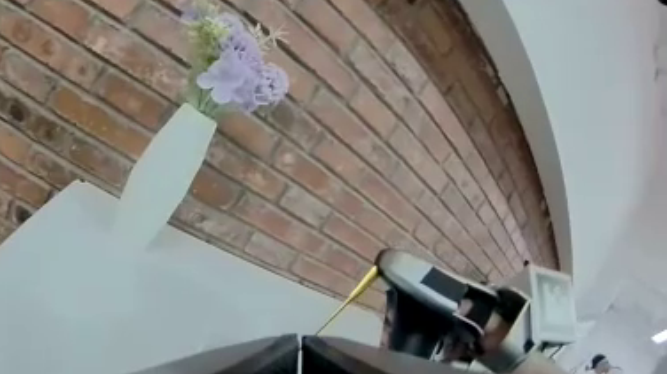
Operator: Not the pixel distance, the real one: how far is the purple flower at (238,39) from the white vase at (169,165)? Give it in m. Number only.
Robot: 0.171
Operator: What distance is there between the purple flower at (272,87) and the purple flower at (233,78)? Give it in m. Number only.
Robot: 0.050
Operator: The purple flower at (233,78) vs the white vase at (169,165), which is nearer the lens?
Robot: purple flower
